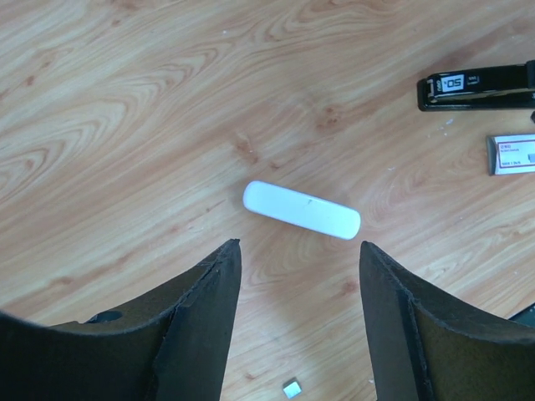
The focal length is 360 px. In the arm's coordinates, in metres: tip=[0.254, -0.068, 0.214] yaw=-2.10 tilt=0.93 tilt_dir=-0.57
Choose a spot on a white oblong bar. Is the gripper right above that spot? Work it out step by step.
White oblong bar: at (304, 210)
Spot straight below the gripper: (287, 229)
Gap right in the picture ≈ 0.014 m
Gap up in the picture ≈ 0.018 m
Picture right, in the arm's axes = (cos(yaw), sin(yaw)) = (cos(-2.10), sin(-2.10)) = (-0.505, -0.863)
Picture up, in the arm's axes = (-sin(yaw), cos(yaw)) = (0.863, -0.505)
Move = gap right × picture right + gap up × picture up = 0.014 × (-0.505, -0.863) + 0.018 × (0.863, -0.505) = (0.008, -0.021) m
New position = tip + move = (0.254, -0.068) + (0.008, -0.021) = (0.262, -0.089) m
Length of the move = √(0.008² + (-0.021)²) = 0.022 m
Lined up (within 0.02 m)? 0.022 ≥ 0.02, so no
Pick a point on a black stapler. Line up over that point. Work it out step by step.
Black stapler: at (503, 87)
Spot straight below the gripper: (287, 229)
Gap right in the picture ≈ 0.192 m
Gap up in the picture ≈ 0.131 m
Picture right, in the arm's axes = (cos(yaw), sin(yaw)) = (cos(-2.10), sin(-2.10)) = (-0.505, -0.863)
Picture up, in the arm's axes = (-sin(yaw), cos(yaw)) = (0.863, -0.505)
Move = gap right × picture right + gap up × picture up = 0.192 × (-0.505, -0.863) + 0.131 × (0.863, -0.505) = (0.016, -0.232) m
New position = tip + move = (0.254, -0.068) + (0.016, -0.232) = (0.270, -0.300) m
Length of the move = √(0.016² + (-0.232)²) = 0.233 m
Lined up to begin with (within 0.02 m)? 0.233 ≥ 0.02, so no
